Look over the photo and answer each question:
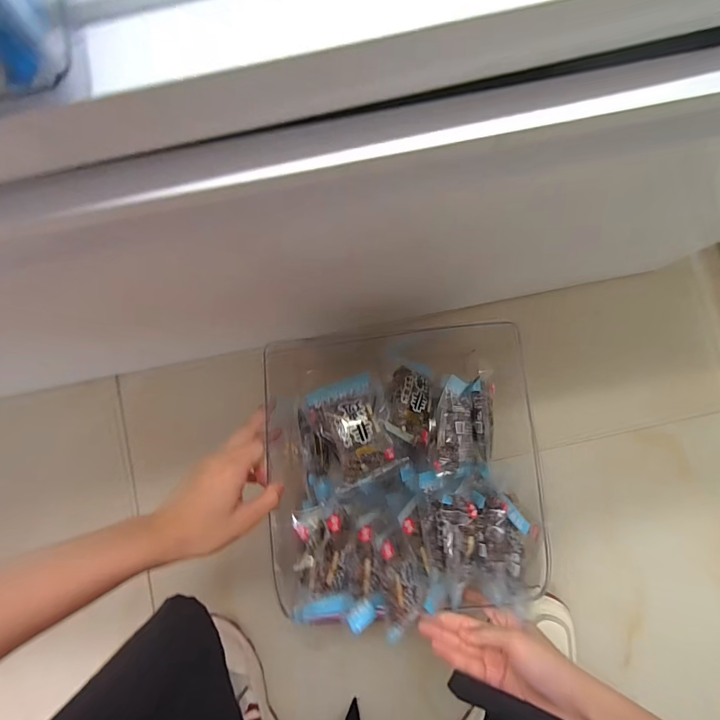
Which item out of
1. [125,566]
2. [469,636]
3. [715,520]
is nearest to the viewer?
[125,566]

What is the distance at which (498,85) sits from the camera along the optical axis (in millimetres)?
178

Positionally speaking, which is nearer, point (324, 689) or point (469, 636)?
point (469, 636)

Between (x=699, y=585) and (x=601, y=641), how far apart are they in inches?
5.39

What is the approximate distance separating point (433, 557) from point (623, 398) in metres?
0.35

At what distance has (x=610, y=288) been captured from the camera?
1.700 ft

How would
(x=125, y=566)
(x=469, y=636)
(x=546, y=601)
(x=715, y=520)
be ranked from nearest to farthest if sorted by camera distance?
(x=125, y=566), (x=469, y=636), (x=546, y=601), (x=715, y=520)

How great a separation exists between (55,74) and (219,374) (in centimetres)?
47.1

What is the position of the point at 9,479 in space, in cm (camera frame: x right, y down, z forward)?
(-50.7, 17.4, 53.5)

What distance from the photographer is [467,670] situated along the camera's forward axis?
35.3 centimetres

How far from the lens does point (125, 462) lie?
0.50 metres

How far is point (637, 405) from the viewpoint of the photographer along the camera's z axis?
526 millimetres

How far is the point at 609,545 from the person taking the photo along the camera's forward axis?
0.50 metres

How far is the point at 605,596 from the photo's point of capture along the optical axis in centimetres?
49.1

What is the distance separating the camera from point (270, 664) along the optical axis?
469 mm

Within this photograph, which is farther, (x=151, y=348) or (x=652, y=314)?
(x=151, y=348)

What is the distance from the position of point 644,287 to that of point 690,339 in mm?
93

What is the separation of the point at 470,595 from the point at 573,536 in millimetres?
200

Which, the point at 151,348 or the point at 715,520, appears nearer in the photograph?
the point at 715,520

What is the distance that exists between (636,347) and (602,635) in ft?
1.20

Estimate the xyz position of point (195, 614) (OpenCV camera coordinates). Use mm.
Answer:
(-160, 246, 359)

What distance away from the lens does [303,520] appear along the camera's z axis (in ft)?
1.28

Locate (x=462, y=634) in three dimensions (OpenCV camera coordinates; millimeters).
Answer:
(98, 268, 370)
